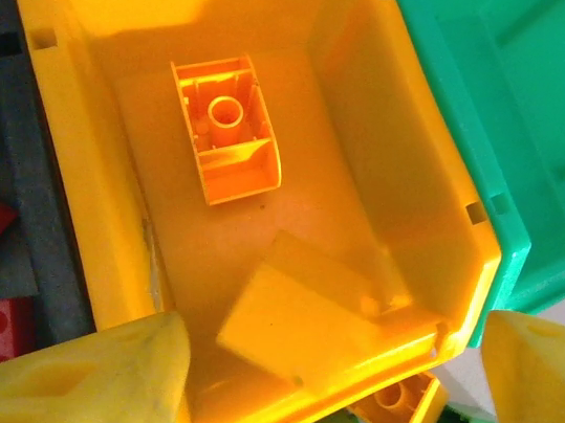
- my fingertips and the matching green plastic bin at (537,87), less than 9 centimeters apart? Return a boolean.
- false
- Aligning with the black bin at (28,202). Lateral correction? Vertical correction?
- 8.1 centimeters left and 2.0 centimeters up should do it.
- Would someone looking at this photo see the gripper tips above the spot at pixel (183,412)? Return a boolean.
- True.
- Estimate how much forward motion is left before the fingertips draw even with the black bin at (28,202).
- Close to 2.5 centimeters.
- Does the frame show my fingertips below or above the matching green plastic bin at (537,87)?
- In the frame, the fingertips are below the matching green plastic bin at (537,87).
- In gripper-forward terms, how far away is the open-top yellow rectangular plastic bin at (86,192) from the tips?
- Approximately 2.9 centimeters.
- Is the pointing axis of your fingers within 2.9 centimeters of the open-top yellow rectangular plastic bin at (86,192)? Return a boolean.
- false
